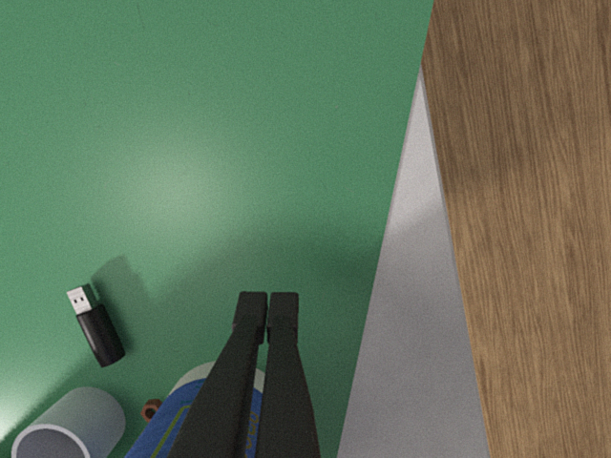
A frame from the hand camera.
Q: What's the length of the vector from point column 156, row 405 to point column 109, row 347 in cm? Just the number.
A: 3.9
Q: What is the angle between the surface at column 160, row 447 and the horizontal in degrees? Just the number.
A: 90
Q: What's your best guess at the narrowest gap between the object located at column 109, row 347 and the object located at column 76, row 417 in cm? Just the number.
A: 2.0
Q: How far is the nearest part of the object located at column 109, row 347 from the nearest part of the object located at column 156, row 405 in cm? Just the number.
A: 2.8
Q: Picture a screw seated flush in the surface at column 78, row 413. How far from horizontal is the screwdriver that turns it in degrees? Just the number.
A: 0
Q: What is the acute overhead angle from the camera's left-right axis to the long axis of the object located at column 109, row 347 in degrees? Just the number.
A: 70
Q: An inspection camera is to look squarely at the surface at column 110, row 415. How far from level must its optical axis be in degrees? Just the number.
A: 1
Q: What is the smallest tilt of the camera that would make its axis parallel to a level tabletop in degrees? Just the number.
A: 80
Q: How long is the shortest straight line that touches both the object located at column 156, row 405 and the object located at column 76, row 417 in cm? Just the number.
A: 1.2
